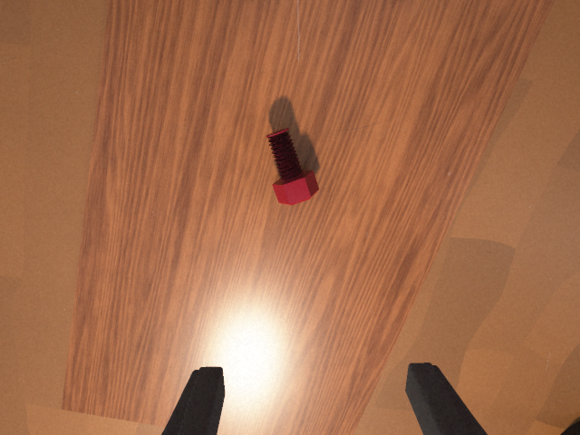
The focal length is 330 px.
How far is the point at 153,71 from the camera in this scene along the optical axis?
8.10 inches

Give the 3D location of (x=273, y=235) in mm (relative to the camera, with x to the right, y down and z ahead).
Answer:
(-12, 13, 243)

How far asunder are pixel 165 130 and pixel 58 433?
29.1cm

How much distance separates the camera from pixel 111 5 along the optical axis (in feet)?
0.636

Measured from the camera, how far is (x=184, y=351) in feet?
0.889

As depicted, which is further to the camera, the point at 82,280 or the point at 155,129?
the point at 82,280

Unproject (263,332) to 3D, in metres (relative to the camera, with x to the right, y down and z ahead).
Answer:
(-0.022, 0.093, 0.269)

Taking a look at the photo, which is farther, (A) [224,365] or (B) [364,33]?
(A) [224,365]

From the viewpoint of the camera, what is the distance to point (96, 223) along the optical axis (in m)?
0.234

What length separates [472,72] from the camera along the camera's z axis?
0.705 ft

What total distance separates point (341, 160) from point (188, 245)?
126 mm

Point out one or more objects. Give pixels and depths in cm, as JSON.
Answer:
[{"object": "bolt", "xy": [290, 171], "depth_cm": 21.0}]

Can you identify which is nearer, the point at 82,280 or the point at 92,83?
the point at 92,83

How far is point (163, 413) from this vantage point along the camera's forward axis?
29.0cm

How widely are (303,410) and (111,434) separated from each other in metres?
0.174

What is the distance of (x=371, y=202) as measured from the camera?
0.784 feet

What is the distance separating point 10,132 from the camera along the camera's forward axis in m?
0.215

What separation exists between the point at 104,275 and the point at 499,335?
1.073 ft
